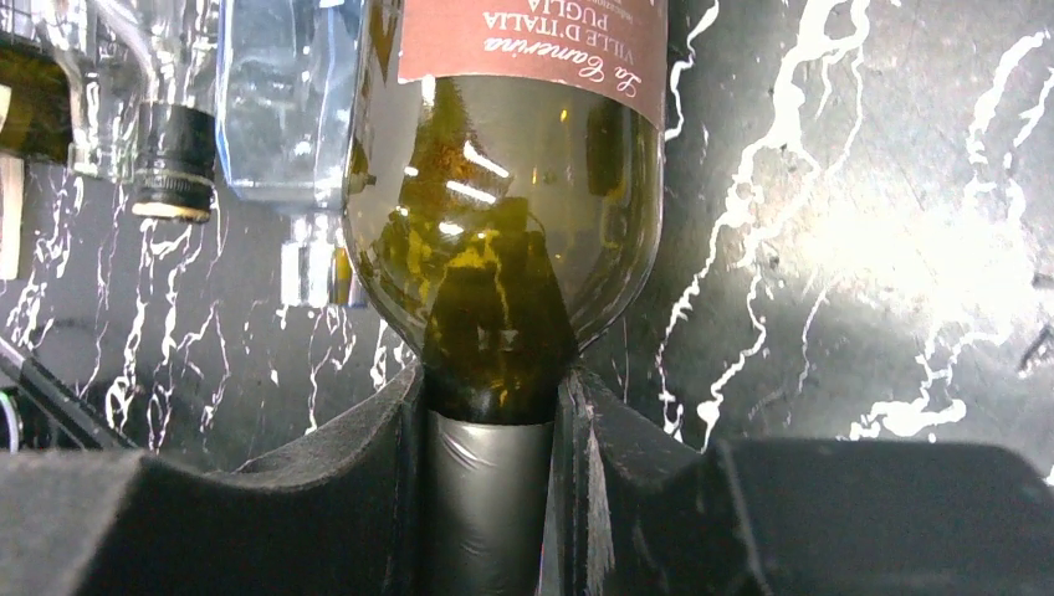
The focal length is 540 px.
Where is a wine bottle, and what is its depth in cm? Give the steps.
Position in the image: (34, 86)
Opposite edges: (36, 49), (36, 159)
Span in pixels = 159 − 49 = 110 px
True span ≈ 6.5 cm
Distance from the camera = focal length × true span ÷ span in pixels = 540 × 6.5 ÷ 110 = 31.9 cm
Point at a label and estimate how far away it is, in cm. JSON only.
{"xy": [587, 44], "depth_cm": 9.9}
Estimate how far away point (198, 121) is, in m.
0.227
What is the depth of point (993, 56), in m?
0.151
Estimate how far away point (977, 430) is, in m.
0.153
